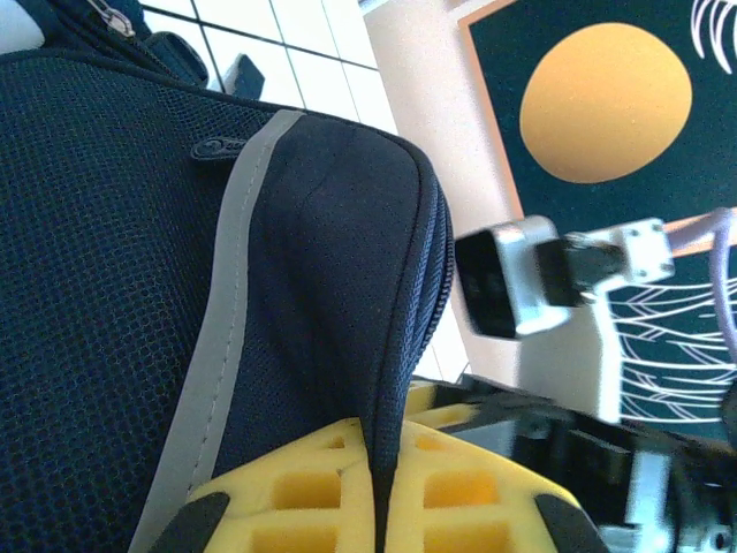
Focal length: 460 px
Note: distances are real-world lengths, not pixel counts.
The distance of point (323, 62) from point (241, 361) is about 43.2 cm.
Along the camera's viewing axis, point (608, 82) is 52.7 cm out.
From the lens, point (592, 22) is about 51.8 cm away.
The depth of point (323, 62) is 45.8 cm.
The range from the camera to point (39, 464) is 8.6 cm.
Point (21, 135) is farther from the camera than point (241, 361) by 2.5 cm.
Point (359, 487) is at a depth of 6.6 cm.
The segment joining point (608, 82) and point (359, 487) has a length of 60.1 cm.
